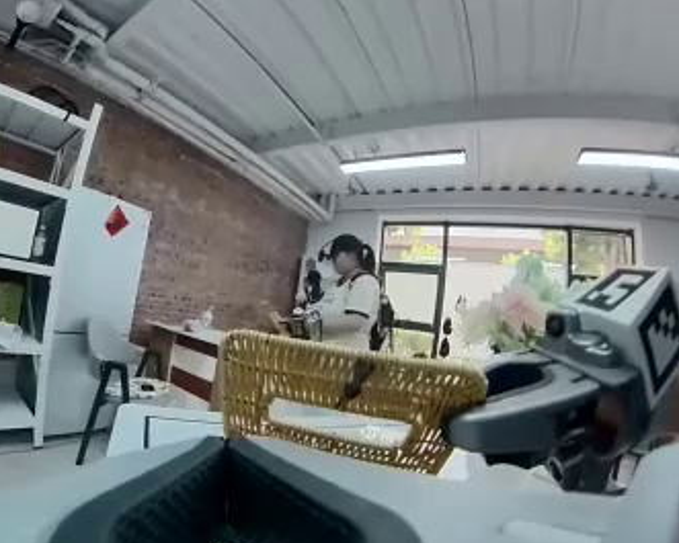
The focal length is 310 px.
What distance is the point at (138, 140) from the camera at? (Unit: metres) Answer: 2.14 meters
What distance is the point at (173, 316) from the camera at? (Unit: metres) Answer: 2.62 meters
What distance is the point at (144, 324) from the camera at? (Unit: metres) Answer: 2.29 meters
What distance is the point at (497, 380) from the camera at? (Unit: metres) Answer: 0.24 meters
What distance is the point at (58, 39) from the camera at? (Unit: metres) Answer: 1.28 meters
